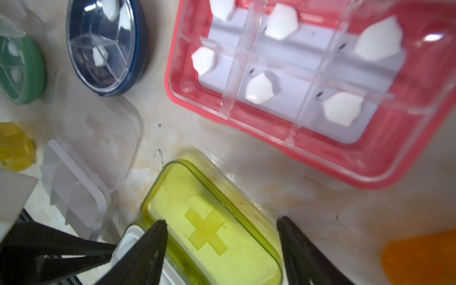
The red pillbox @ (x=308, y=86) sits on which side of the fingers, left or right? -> Looks like right.
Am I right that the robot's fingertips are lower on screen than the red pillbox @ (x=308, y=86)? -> Yes.
